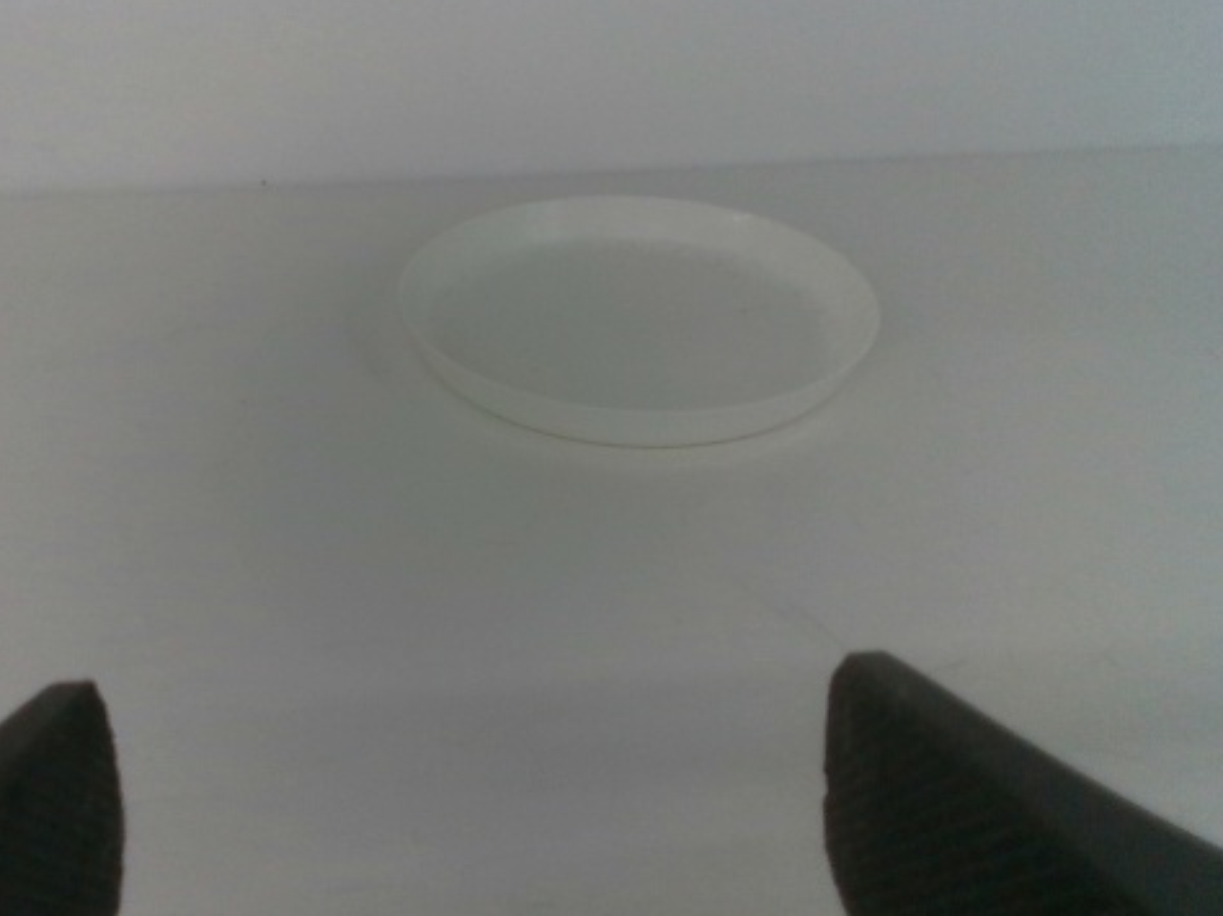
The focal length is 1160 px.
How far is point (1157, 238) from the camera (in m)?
0.540
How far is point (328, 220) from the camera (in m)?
0.573
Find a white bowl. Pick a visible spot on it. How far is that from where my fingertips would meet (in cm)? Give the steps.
Where the fingertips would meet: pixel (493, 737), depth ≈ 11.9 cm
White bowl: pixel (641, 321), depth ≈ 47.7 cm
Forward = object depth − fingertip depth = 47.7 − 11.9 = 35.8 cm
Right of the fingertips ≈ 7.2 cm
Down from the fingertips ≈ -8.4 cm
Straight-line distance = √(forward² + right² + down²) = √(35.8² + 7.2² + (-8.4)²) = 37.5 cm
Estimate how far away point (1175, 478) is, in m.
0.382
